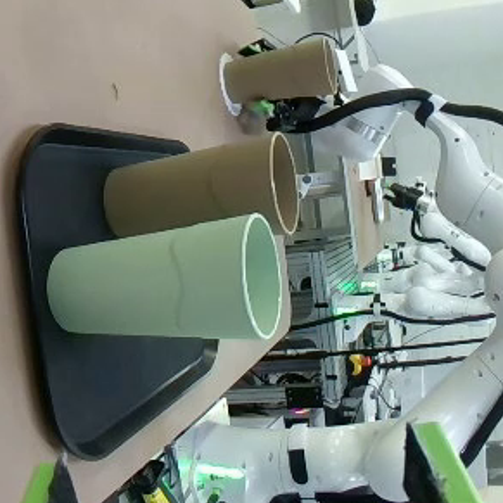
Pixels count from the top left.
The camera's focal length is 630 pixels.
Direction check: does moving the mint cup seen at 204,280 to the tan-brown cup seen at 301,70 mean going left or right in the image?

right

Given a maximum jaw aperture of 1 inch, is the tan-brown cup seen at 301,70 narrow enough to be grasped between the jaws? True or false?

False

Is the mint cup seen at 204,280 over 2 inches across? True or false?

True

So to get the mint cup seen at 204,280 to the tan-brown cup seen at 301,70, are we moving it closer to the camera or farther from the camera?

farther

